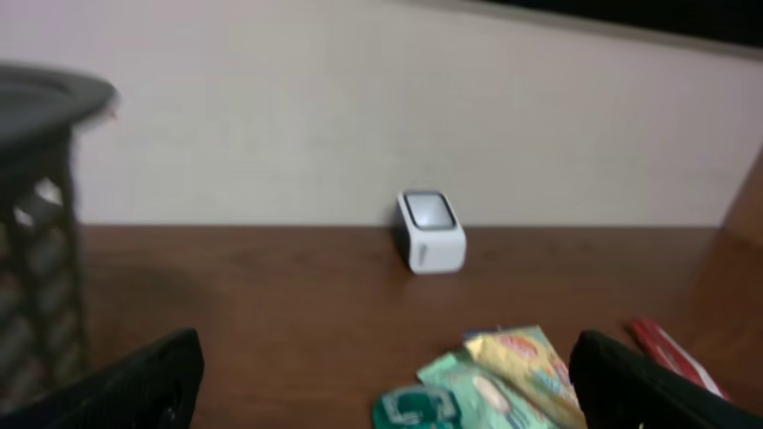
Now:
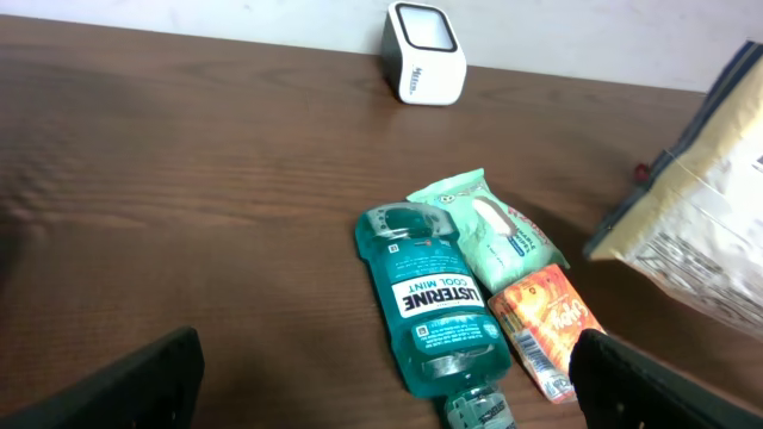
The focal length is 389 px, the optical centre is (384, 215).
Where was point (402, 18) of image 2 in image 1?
[409, 204]
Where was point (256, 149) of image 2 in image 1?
[291, 333]
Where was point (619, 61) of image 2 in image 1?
[608, 209]
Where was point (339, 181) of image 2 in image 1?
[359, 360]
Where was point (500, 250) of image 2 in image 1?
[499, 428]
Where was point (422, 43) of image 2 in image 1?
[427, 223]
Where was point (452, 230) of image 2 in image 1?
[455, 412]
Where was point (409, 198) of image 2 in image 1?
[419, 375]
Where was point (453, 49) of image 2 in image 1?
[453, 226]
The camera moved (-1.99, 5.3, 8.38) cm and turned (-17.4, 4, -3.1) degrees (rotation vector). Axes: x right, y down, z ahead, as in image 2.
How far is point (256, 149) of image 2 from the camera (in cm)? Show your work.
In image 1: (291, 333)
Lens distortion: small
Corrected for the turn = (291, 333) rotated by (17.4, -4, 3.1) degrees = (263, 207)
Parallax in y = 207 - 149 = 58 px
Pixels from centre = 207 - 215 = -8 px
Depth = (focal length * move down - pixels from centre * move ahead) / parallax = (389 * 5.3 - (-8) * 8.38) / 58 = (2061.7 - (-67.04)) / 58 = 2128.74 / 58 = 36.7 cm
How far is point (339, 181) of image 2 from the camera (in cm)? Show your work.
In image 1: (359, 360)
Lens distortion: small
Corrected for the turn = (359, 360) rotated by (17.4, -4, 3.1) degrees = (329, 234)
Parallax in y = 234 - 181 = 53 px
Pixels from centre = 234 - 215 = 19 px
Depth = (focal length * move down - pixels from centre * move ahead) / parallax = (389 * 5.3 - 19 * 8.38) / 53 = (2061.7 - 159.22) / 53 = 1902.48 / 53 = 35.9 cm
